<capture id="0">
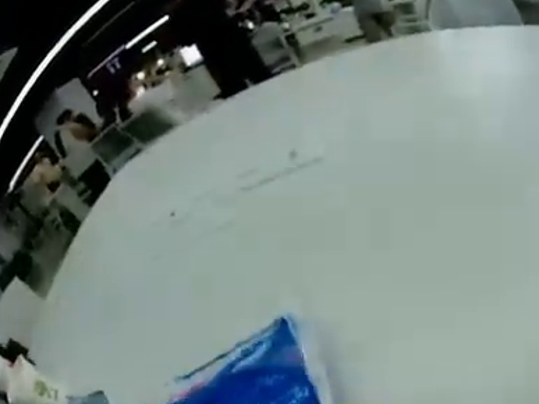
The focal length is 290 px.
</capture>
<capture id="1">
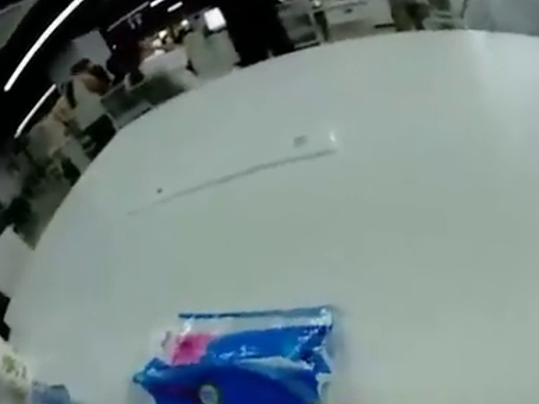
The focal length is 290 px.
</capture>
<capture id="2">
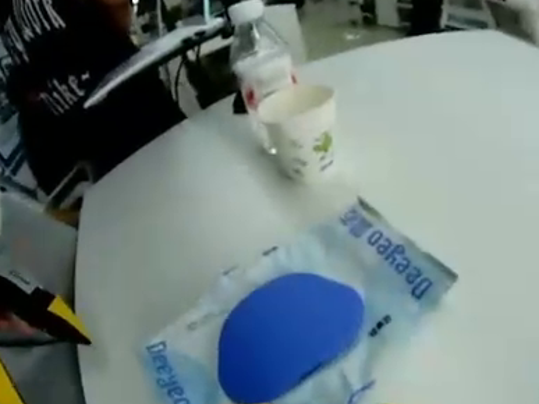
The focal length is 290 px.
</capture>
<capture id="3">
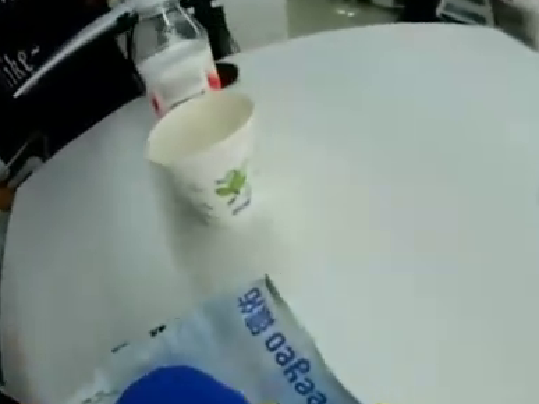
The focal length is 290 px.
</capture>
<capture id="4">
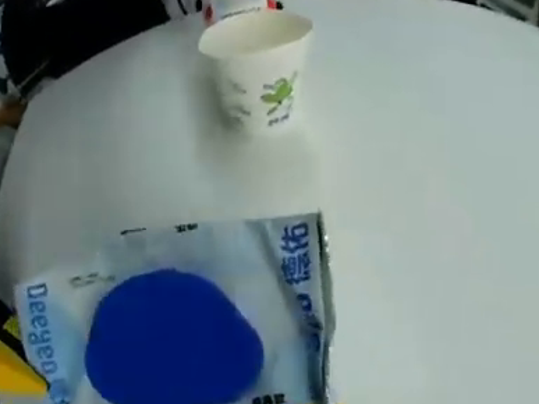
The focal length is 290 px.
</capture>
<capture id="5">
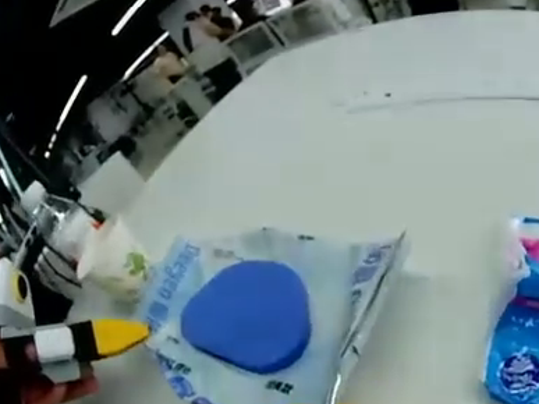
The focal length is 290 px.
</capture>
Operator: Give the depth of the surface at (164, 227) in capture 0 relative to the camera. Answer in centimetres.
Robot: About 43cm.
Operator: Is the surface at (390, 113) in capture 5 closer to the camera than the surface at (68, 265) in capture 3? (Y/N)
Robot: N.
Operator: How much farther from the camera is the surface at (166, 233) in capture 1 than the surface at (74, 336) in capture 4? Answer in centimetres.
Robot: 17cm.
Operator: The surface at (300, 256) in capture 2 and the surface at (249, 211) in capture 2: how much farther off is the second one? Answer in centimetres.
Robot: About 6cm.
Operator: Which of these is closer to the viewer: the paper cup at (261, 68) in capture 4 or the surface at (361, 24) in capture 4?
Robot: The paper cup at (261, 68) in capture 4.
